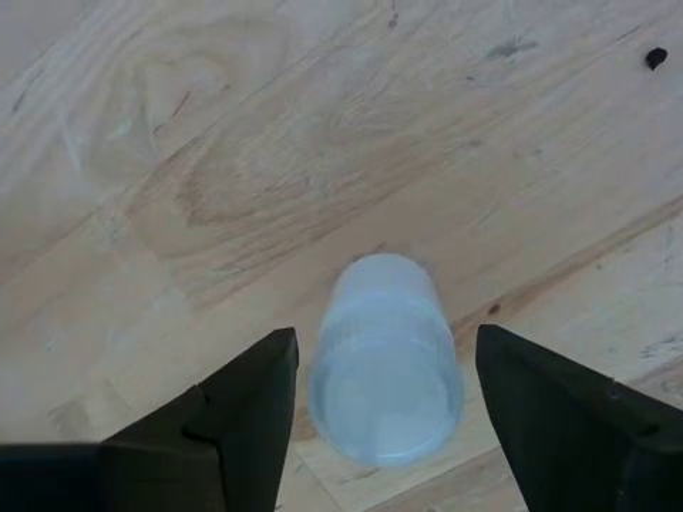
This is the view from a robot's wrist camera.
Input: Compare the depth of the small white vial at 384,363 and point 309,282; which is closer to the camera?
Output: The small white vial at 384,363
